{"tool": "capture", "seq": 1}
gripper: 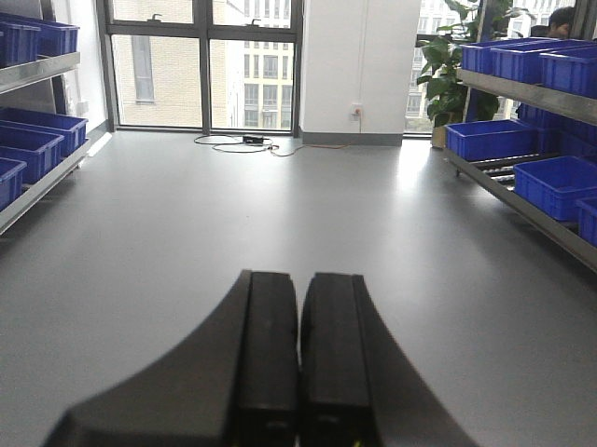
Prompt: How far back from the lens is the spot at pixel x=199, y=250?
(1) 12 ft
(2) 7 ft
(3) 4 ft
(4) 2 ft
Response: 2

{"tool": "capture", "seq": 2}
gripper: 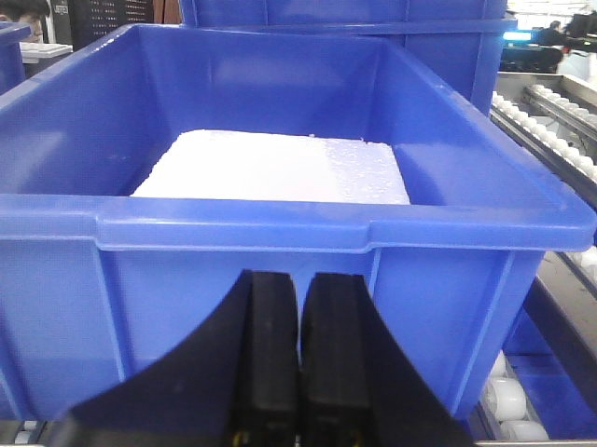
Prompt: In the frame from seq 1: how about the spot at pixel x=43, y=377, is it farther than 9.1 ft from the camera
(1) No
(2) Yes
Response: 1

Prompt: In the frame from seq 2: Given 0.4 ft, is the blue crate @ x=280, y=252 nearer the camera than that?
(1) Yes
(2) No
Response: 2

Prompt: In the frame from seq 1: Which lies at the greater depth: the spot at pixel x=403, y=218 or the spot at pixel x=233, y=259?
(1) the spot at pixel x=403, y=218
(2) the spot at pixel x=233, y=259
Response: 1

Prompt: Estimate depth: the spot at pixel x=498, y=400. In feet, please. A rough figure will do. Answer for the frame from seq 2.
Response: 1 ft

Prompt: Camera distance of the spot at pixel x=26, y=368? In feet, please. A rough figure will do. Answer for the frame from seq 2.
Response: 1 ft

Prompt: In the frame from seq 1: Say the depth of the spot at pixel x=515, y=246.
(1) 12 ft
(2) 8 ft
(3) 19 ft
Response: 2

